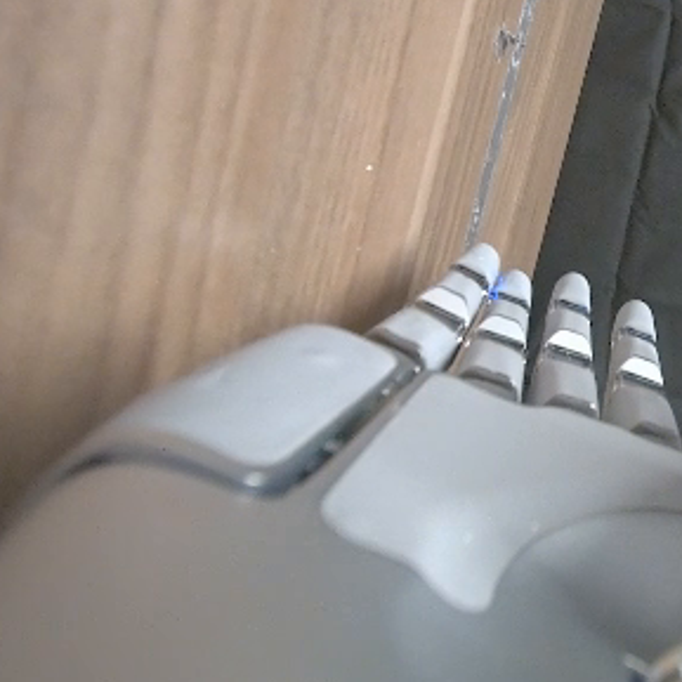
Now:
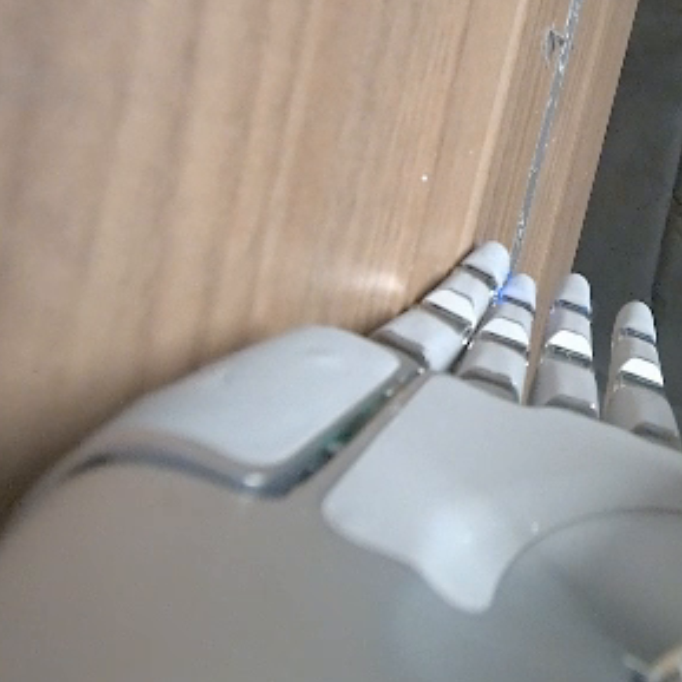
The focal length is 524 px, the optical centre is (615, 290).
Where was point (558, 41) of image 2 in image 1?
[509, 39]
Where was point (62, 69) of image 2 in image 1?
[44, 85]
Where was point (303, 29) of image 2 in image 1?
[247, 43]
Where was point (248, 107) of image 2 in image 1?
[199, 109]
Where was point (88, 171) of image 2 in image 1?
[65, 162]
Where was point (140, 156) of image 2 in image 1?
[106, 151]
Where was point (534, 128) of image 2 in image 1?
[487, 121]
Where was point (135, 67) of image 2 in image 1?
[102, 81]
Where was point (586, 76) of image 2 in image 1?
[546, 71]
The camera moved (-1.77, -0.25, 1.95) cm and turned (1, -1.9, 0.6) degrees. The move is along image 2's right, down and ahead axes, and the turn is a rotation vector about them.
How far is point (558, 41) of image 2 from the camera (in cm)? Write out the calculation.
In image 1: (509, 39)
Lens distortion: small, but non-square pixels can throw off triangulation
Estimated depth ≈ 24.7 cm
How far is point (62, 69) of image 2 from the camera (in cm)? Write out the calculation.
In image 1: (44, 85)
Lens distortion: small, but non-square pixels can throw off triangulation
Estimated depth ≈ 5.4 cm
